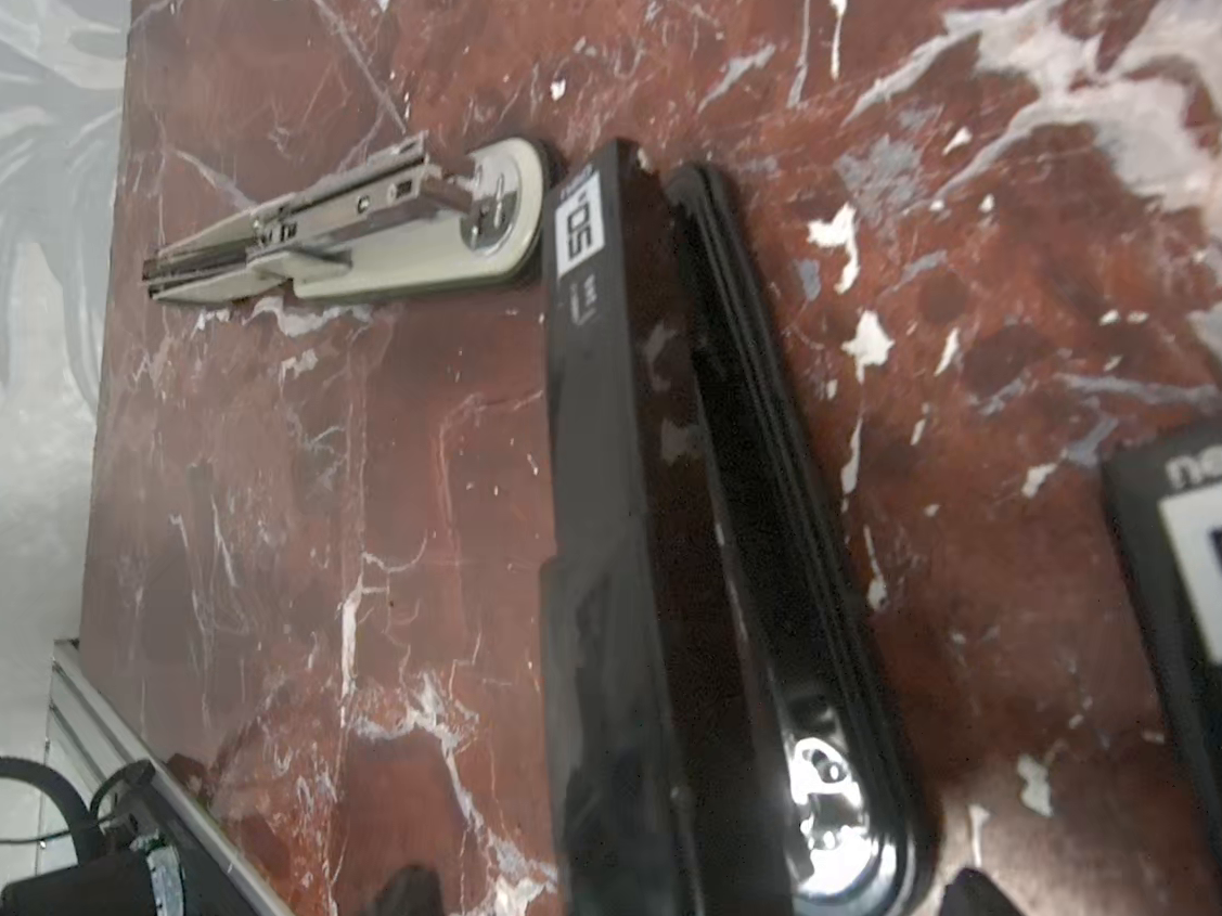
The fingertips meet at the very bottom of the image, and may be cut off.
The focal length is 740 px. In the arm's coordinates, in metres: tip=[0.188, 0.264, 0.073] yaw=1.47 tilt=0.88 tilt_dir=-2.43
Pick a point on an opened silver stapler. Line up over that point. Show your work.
Opened silver stapler: pixel (361, 220)
Going straight down, the gripper lands at: (674, 898)
Gap right in the picture ≈ -0.156 m
Gap up in the picture ≈ 0.140 m
Picture right, in the arm's axes = (cos(yaw), sin(yaw)) = (cos(1.47), sin(1.47)) = (0.101, 0.995)
Picture up, in the arm's axes = (-sin(yaw), cos(yaw)) = (-0.995, 0.101)
Move = gap right · picture right + gap up · picture up = -0.156 · (0.101, 0.995) + 0.140 · (-0.995, 0.101) = (-0.155, -0.141) m
Goal = tip + move = (0.188, 0.264) + (-0.155, -0.141) = (0.033, 0.123) m
Length of the move = √((-0.155)² + (-0.141)²) = 0.210 m
Lined up before the move (within 0.02 m)? 0.210 ≥ 0.02, so no
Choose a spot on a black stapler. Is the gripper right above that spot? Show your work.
Black stapler: pixel (668, 559)
Going straight down, the gripper lands at: (674, 898)
Gap right in the picture ≈ -0.010 m
Gap up in the picture ≈ 0.040 m
Picture right, in the arm's axes = (cos(yaw), sin(yaw)) = (cos(1.47), sin(1.47)) = (0.101, 0.995)
Picture up, in the arm's axes = (-sin(yaw), cos(yaw)) = (-0.995, 0.101)
Move = gap right · picture right + gap up · picture up = -0.010 · (0.101, 0.995) + 0.040 · (-0.995, 0.101) = (-0.041, -0.006) m
Goal = tip + move = (0.188, 0.264) + (-0.041, -0.006) = (0.147, 0.258) m
Length of the move = √((-0.041)² + (-0.006)²) = 0.041 m
Lined up (within 0.02 m)? 0.041 ≥ 0.02, so no
